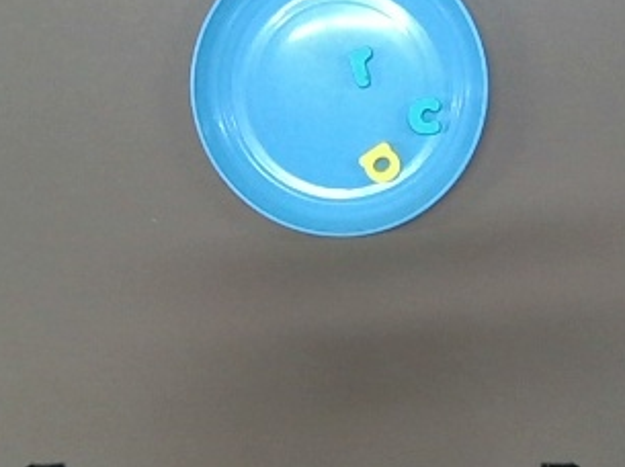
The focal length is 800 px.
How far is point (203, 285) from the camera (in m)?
0.578
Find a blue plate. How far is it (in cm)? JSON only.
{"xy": [339, 68], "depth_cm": 54.3}
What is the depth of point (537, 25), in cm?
53.3
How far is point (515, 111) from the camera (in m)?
0.543
